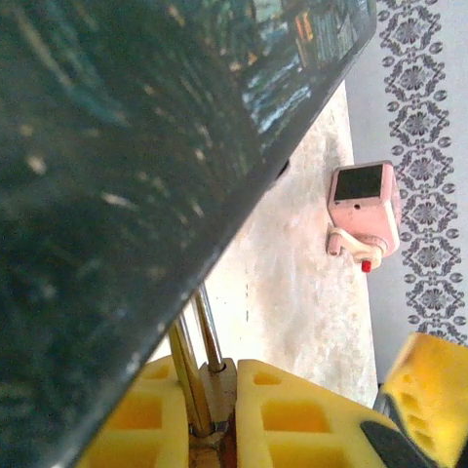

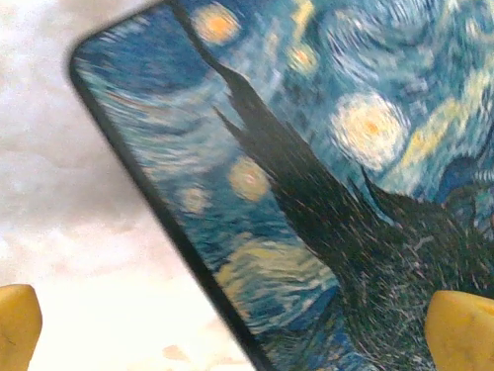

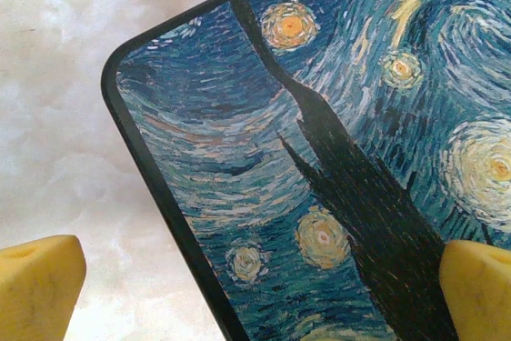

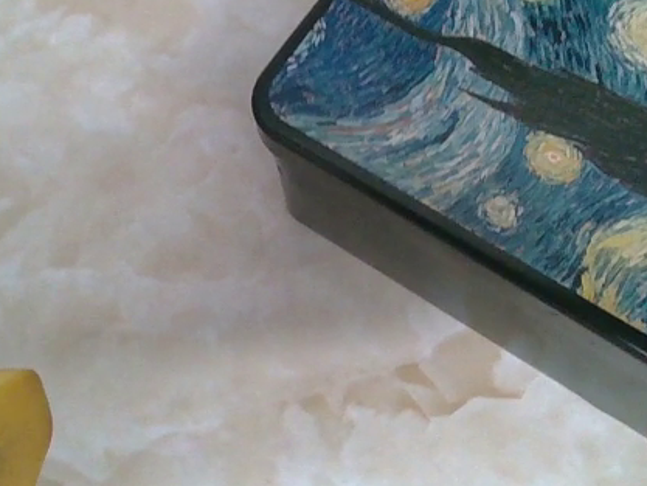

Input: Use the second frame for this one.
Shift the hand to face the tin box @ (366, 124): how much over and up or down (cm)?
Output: Right by 5.2 cm; up by 2.0 cm
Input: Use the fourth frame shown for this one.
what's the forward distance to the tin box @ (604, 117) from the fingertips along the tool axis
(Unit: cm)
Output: Approximately 8.7 cm
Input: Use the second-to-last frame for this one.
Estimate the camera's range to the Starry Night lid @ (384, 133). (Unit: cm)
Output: Approximately 10.2 cm
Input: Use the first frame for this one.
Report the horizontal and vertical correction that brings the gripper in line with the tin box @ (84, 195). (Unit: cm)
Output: Left by 1.6 cm; up by 5.7 cm
